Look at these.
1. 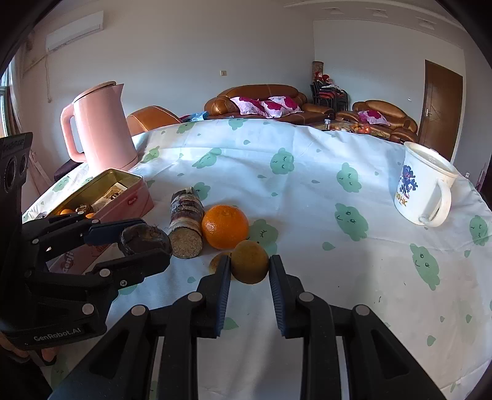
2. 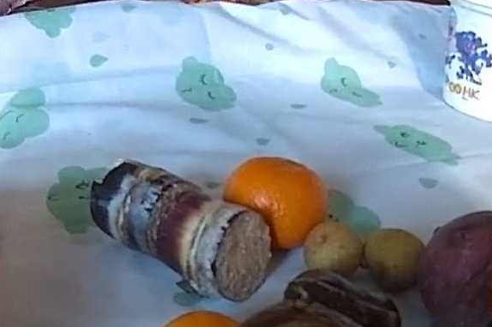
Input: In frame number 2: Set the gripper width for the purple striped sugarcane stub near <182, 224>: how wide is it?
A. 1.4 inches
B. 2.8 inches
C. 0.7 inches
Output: A
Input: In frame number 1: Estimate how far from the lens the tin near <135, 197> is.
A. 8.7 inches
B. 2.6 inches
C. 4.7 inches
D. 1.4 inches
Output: A
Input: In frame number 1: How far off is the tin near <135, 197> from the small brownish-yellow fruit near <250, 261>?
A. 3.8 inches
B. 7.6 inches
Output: B
